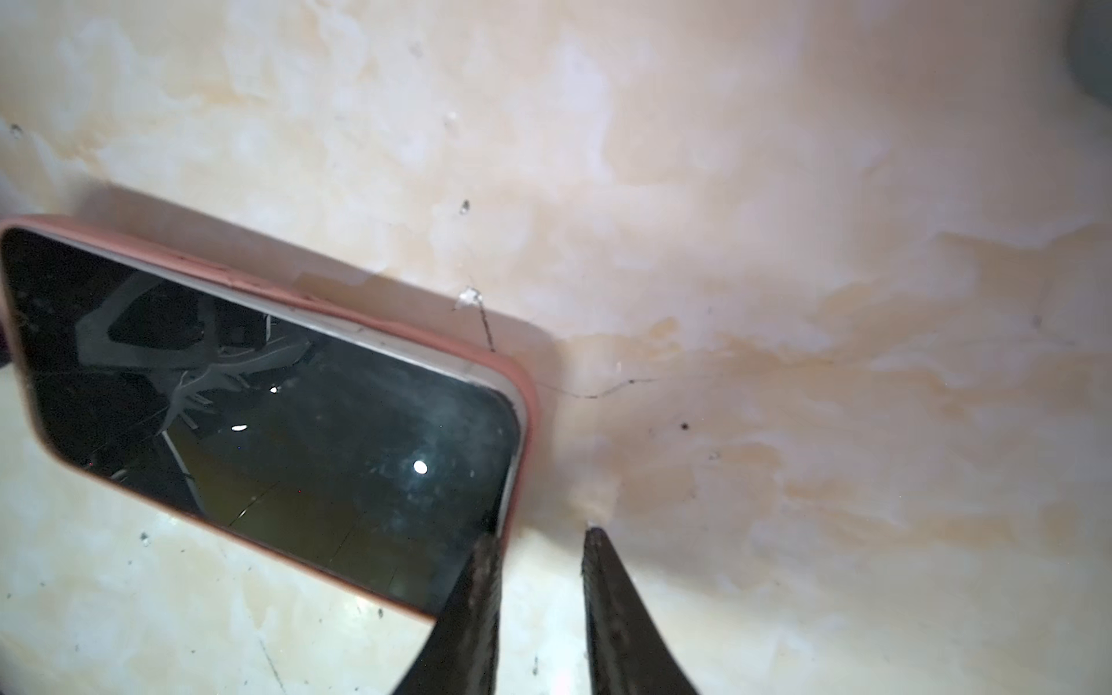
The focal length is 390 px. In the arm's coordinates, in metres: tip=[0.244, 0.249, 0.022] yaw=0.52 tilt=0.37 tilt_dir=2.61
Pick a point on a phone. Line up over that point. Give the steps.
Phone: at (326, 430)
Going straight down, the gripper lands at: (544, 521)
Offset right in the picture ≈ -0.057 m
Offset up in the picture ≈ 0.025 m
Picture right, in the arm's axes = (cos(yaw), sin(yaw)) = (cos(0.52), sin(0.52)) = (0.868, 0.497)
Picture up, in the arm's axes = (-sin(yaw), cos(yaw)) = (-0.497, 0.868)
Move = offset right × picture right + offset up × picture up = -0.057 × (0.868, 0.497) + 0.025 × (-0.497, 0.868) = (-0.062, -0.007) m
Target = tip + move = (0.244, 0.249) + (-0.062, -0.007) = (0.182, 0.242) m
Length of the move = √((-0.062)² + (-0.007)²) = 0.062 m
Lined up before moving (within 0.02 m)? 0.062 ≥ 0.02, so no
